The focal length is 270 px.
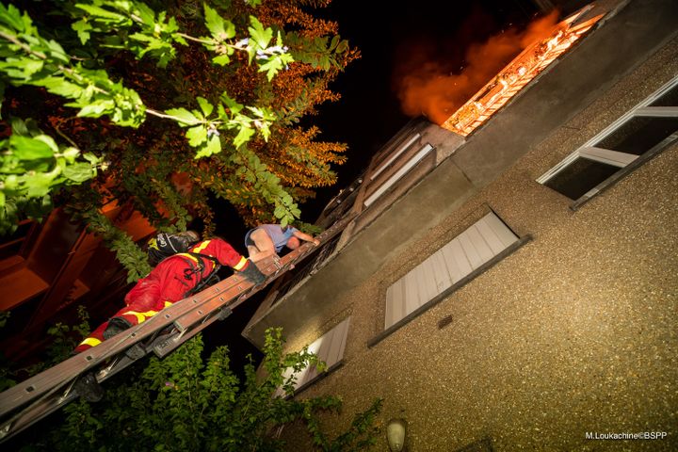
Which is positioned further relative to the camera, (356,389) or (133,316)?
(356,389)

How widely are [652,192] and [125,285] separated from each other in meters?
14.9

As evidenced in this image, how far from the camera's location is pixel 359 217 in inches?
309

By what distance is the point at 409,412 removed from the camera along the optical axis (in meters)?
3.10

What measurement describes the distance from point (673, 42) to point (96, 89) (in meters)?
5.92

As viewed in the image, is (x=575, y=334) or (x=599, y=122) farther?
(x=599, y=122)

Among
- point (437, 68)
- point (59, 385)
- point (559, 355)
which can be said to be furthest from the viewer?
point (437, 68)

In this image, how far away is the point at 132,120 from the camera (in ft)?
4.98

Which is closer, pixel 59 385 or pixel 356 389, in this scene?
pixel 59 385

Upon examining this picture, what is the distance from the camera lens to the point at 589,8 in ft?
17.1

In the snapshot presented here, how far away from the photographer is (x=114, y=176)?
4.66 m

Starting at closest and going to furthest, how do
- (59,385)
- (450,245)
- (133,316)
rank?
(59,385) → (133,316) → (450,245)

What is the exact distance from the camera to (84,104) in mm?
1290

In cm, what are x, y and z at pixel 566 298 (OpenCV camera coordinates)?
(219, 70, 257)

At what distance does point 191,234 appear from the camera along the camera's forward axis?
4.21 meters

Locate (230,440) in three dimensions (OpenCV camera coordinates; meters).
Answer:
(-1.28, 2.52, 3.14)

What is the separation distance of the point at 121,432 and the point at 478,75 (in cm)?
1418

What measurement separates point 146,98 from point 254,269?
337 centimetres

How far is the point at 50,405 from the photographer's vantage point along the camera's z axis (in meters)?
1.93

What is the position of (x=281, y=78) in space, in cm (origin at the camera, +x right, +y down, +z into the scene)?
(-202, -515, 933)

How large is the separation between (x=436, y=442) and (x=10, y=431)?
3.37 meters

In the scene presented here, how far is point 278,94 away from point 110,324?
28.0 ft

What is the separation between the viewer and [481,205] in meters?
4.58
